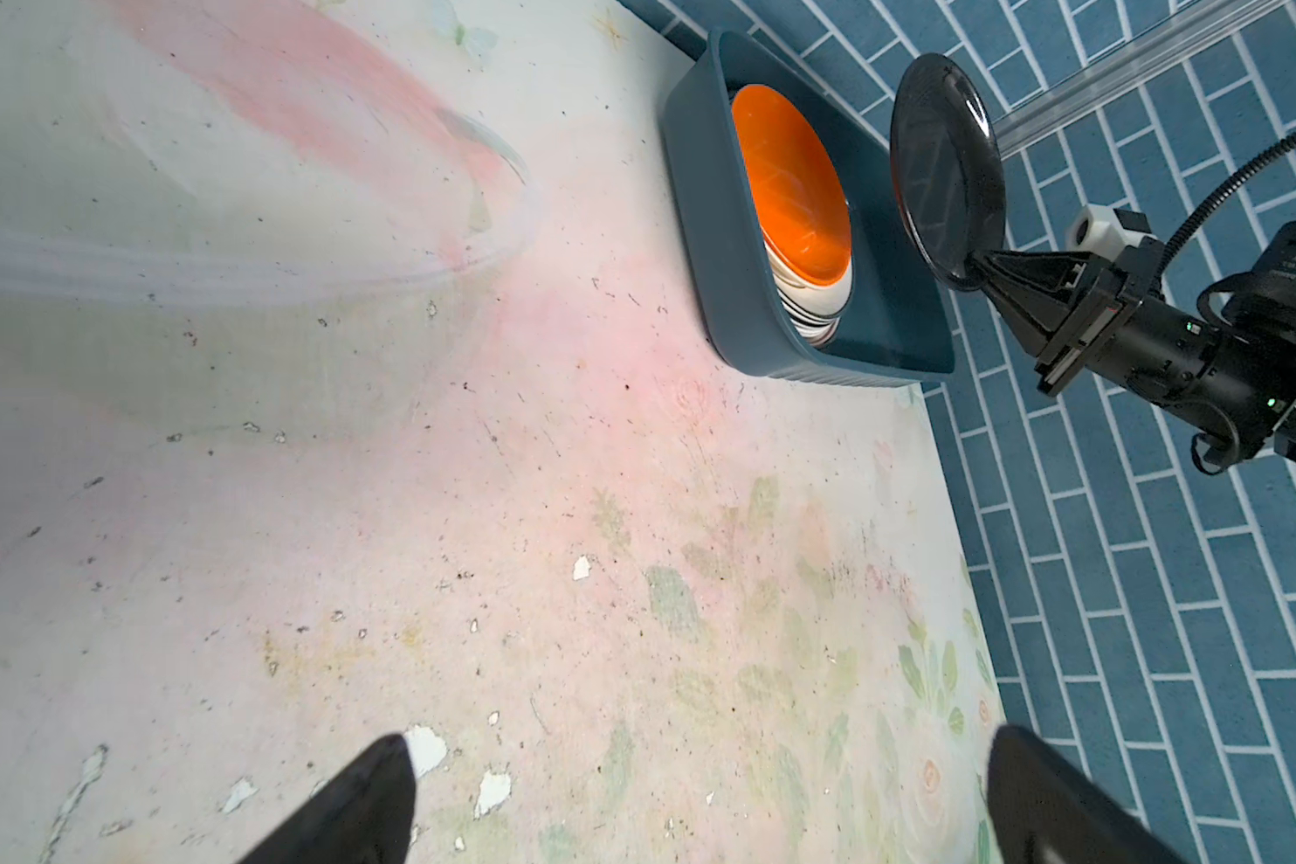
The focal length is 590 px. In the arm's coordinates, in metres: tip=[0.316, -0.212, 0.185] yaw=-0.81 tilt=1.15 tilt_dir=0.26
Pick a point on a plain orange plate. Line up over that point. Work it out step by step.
Plain orange plate: pixel (789, 189)
Going straight down, the gripper lands at: (315, 745)
Error right in the picture: about 0.216 m
Error up in the picture: about 0.348 m
Picture right, in the arm's axes = (cos(yaw), sin(yaw)) = (cos(-0.81), sin(-0.81)) = (0.689, -0.724)
Picture up, in the arm's axes = (-sin(yaw), cos(yaw)) = (0.724, 0.689)
Move = error right * picture right + error up * picture up = 0.216 * (0.689, -0.724) + 0.348 * (0.724, 0.689) = (0.401, 0.083) m
New position = tip + move = (0.316, -0.212) + (0.401, 0.083) = (0.717, -0.129) m
Length of the move = sqrt(0.401^2 + 0.083^2) = 0.409 m
Lined up already (within 0.02 m)? 0.409 >= 0.02, so no
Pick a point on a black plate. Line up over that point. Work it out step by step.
Black plate: pixel (945, 169)
Going straight down, the gripper lands at: (315, 745)
Error right in the picture: about 0.267 m
Error up in the picture: about 0.337 m
Picture right, in the arm's axes = (cos(yaw), sin(yaw)) = (cos(-0.81), sin(-0.81)) = (0.689, -0.724)
Picture up, in the arm's axes = (-sin(yaw), cos(yaw)) = (0.724, 0.689)
Move = error right * picture right + error up * picture up = 0.267 * (0.689, -0.724) + 0.337 * (0.724, 0.689) = (0.428, 0.039) m
New position = tip + move = (0.316, -0.212) + (0.428, 0.039) = (0.744, -0.173) m
Length of the move = sqrt(0.428^2 + 0.039^2) = 0.430 m
Lined up already (within 0.02 m)? 0.430 >= 0.02, so no
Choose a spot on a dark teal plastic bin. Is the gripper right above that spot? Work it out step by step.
Dark teal plastic bin: pixel (705, 224)
Going straight down, the gripper lands at: (315, 745)
Error right in the picture: about 0.155 m
Error up in the picture: about 0.295 m
Picture right, in the arm's axes = (cos(yaw), sin(yaw)) = (cos(-0.81), sin(-0.81)) = (0.689, -0.724)
Picture up, in the arm's axes = (-sin(yaw), cos(yaw)) = (0.724, 0.689)
Move = error right * picture right + error up * picture up = 0.155 * (0.689, -0.724) + 0.295 * (0.724, 0.689) = (0.320, 0.091) m
New position = tip + move = (0.316, -0.212) + (0.320, 0.091) = (0.636, -0.121) m
Length of the move = sqrt(0.320^2 + 0.091^2) = 0.333 m
Lined up (within 0.02 m)? 0.333 >= 0.02, so no
